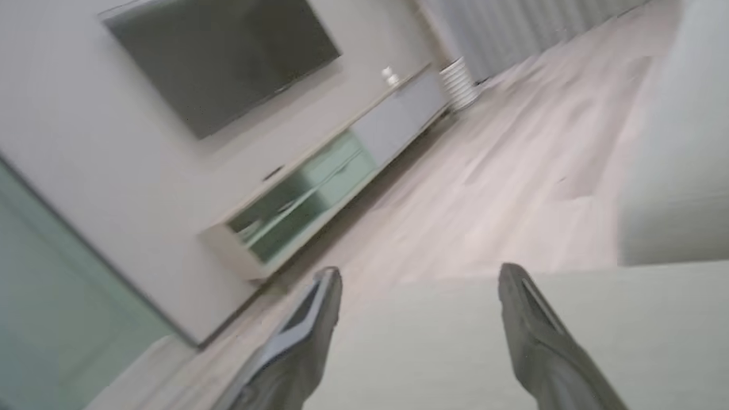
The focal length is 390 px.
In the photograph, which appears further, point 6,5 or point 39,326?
point 39,326

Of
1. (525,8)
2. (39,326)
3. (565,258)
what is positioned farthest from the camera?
(525,8)

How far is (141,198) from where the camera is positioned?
6.902ft

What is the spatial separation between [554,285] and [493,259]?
829 mm

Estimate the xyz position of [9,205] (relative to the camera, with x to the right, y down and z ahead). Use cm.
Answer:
(-199.6, 0.6, 239.5)

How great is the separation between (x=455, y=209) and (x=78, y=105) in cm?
184.7

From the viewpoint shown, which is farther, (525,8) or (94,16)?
(525,8)

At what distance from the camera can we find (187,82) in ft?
7.483

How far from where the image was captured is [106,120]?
209.5 cm

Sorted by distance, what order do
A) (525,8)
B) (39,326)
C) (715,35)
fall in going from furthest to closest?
(525,8), (39,326), (715,35)

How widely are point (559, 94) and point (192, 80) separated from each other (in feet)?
6.640

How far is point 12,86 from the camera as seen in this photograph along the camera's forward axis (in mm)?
1922

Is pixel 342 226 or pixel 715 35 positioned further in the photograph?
pixel 342 226

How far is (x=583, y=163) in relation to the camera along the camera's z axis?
133.9cm

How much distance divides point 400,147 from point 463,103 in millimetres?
998

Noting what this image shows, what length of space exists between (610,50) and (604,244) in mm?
1957

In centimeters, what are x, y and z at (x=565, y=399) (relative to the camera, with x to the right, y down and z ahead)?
(3.6, 3.4, 6.2)

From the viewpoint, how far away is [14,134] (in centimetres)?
189.3

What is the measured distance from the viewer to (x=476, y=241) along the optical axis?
4.430 ft

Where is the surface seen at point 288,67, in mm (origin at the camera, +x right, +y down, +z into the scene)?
(-469, -861, 2636)

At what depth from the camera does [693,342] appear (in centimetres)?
23.5

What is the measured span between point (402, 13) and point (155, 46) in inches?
81.51

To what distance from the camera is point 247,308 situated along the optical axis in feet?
7.428
